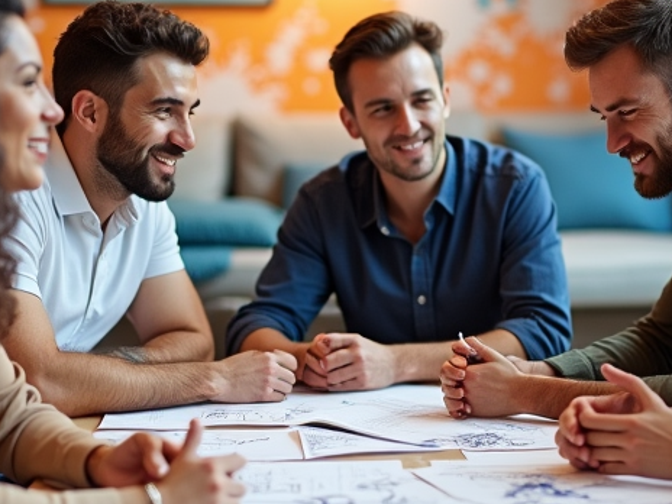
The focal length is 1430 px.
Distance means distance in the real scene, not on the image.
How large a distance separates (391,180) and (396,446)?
948mm

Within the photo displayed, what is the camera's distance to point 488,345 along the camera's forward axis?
2422mm

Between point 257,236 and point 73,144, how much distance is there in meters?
2.21

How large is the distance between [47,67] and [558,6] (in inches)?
84.7

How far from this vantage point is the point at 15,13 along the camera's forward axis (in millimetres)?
1564

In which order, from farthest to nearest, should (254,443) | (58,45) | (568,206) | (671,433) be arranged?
1. (568,206)
2. (58,45)
3. (254,443)
4. (671,433)

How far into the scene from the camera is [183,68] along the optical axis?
2.47 metres

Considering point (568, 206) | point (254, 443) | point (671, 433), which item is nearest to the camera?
point (671, 433)

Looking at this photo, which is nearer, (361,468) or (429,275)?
(361,468)

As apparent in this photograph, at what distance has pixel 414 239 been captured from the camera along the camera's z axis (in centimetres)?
269

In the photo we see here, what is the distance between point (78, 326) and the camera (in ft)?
8.15

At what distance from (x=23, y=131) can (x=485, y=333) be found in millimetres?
1182

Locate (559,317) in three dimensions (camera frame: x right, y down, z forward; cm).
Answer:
(40, 12, 256)

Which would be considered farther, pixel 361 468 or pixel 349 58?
pixel 349 58

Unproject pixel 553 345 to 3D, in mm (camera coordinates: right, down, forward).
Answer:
(386, 165, 2524)

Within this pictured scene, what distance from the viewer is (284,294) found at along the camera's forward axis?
2.68 m

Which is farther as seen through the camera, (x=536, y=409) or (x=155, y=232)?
(x=155, y=232)

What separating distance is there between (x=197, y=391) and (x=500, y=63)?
147 inches

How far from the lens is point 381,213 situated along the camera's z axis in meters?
2.66

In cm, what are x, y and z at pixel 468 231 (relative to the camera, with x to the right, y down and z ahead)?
(25, -4, 265)

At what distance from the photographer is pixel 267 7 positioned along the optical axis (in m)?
5.61

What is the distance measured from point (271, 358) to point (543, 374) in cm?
40

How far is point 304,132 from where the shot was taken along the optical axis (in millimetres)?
5244
